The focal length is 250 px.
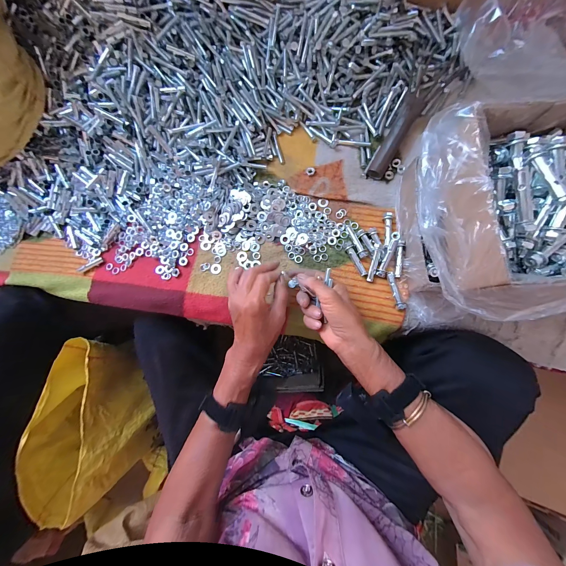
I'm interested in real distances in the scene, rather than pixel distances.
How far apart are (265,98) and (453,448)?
0.553 metres

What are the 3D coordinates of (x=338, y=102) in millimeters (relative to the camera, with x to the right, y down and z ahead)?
(92, -297, 405)

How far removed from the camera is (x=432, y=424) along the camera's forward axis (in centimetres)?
27.6

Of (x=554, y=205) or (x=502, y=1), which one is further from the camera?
(x=502, y=1)

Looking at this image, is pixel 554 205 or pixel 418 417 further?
pixel 418 417

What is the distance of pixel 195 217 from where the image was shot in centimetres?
42.0

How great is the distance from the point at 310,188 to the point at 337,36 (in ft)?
0.708

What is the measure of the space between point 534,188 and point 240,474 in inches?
20.72

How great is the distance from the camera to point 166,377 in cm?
45.9

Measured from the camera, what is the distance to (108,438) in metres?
0.473

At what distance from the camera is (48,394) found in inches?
17.99

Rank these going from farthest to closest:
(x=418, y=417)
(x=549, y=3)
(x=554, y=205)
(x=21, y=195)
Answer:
(x=21, y=195) > (x=549, y=3) > (x=418, y=417) > (x=554, y=205)

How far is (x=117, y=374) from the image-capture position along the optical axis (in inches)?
21.75

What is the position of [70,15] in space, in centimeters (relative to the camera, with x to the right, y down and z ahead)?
(-32.8, -41.5, 39.2)

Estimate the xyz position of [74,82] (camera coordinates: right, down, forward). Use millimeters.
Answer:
(-338, -327, 413)

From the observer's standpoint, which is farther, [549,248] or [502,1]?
[502,1]

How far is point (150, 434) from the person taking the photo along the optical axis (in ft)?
1.847

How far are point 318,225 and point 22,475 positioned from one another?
26.80 inches

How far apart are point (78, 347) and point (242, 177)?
0.442 m

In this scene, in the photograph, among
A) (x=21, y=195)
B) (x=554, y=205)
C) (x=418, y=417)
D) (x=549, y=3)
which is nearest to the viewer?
(x=554, y=205)

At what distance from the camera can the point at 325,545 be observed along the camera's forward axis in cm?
24.7

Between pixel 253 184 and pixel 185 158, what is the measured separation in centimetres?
11.5

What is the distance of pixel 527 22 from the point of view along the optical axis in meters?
0.340
